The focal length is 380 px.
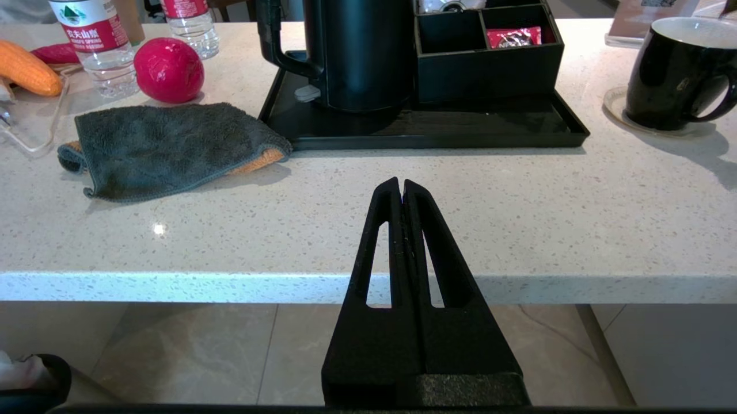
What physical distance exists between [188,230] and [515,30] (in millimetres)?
457

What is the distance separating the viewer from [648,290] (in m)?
0.297

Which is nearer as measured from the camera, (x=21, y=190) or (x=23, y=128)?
(x=21, y=190)

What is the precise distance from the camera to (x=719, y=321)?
73.9 centimetres

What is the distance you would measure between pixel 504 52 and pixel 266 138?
11.29 inches

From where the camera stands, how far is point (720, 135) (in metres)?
0.415

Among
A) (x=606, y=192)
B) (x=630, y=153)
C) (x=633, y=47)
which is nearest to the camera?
(x=606, y=192)

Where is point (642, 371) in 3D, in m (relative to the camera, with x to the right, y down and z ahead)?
(0.711, 0.419, 0.955)

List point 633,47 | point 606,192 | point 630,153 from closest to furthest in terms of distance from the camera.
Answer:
point 606,192 < point 630,153 < point 633,47

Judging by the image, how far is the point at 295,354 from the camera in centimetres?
117.9

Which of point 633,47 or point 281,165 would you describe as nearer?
point 281,165

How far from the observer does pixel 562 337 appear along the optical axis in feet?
3.850

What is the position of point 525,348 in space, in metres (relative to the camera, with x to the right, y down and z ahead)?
(0.488, 0.430, 1.154)

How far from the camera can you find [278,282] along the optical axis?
0.994ft

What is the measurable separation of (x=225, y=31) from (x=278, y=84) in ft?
0.930

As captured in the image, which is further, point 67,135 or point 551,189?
point 67,135

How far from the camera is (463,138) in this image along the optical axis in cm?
40.4

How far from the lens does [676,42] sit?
1.203ft

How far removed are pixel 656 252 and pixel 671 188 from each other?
9.4cm

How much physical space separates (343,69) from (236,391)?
1.048 meters

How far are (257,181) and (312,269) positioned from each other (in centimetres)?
13.0

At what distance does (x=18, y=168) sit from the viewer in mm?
403

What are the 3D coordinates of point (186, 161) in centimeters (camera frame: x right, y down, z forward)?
(-18.0, -4.8, 37.0)
